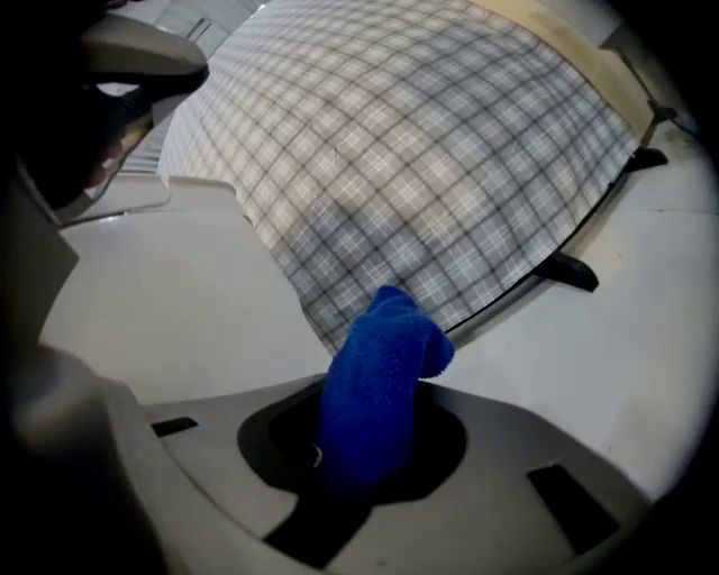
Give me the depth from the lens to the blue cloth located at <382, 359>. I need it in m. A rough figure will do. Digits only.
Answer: 0.07
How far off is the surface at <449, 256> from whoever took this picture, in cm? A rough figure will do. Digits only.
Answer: 27
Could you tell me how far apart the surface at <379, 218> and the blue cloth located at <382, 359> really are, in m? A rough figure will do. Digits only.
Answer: 0.28
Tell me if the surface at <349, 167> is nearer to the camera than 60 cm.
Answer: Yes.
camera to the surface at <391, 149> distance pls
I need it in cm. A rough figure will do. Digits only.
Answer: 25
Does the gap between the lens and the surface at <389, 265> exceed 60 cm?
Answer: No.
